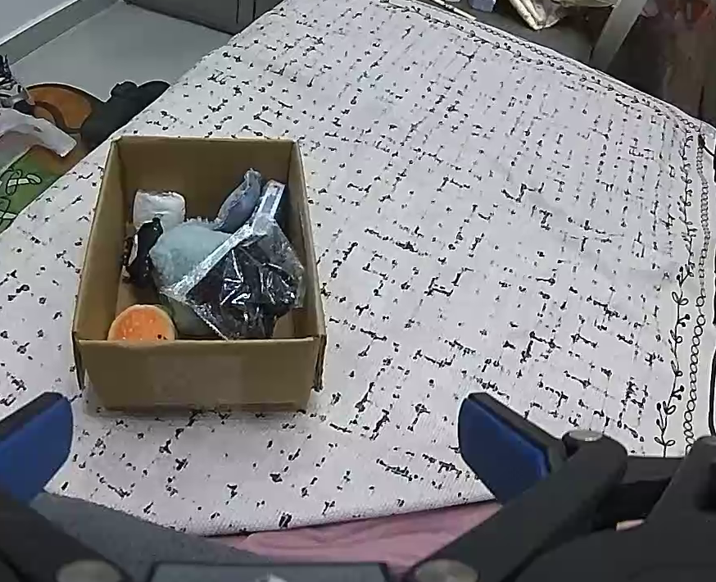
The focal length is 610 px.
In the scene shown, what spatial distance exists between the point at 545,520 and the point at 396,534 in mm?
325

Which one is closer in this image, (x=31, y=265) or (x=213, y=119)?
(x=31, y=265)

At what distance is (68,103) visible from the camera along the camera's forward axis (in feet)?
4.258

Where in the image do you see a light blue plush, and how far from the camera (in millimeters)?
[188,252], 412 millimeters

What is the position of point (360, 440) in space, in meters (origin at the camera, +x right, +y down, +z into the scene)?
(0.004, 0.105, 0.421)

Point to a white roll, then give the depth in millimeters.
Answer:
(157, 205), 477 millimeters

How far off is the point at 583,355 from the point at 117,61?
145.3 cm

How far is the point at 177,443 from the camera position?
0.397 m

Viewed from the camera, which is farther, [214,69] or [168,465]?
[214,69]

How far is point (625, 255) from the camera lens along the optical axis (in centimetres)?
56.6

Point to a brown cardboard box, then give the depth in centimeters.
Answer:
(192, 371), 36.6 centimeters

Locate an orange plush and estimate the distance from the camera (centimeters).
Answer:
[141, 324], 41.2 centimeters

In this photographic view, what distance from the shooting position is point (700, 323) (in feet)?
1.801

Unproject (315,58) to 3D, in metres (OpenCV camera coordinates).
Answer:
(-0.048, -0.292, 0.729)

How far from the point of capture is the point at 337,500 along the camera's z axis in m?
0.380

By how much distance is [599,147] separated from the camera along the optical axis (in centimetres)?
71.2

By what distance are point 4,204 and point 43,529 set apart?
1.202 m

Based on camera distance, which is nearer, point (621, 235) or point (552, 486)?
point (552, 486)

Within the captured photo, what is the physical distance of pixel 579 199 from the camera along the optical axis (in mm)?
628

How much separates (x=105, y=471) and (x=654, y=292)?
1.683 ft

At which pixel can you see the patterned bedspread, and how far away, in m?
(479, 215), 0.590 m

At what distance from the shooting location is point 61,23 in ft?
4.870
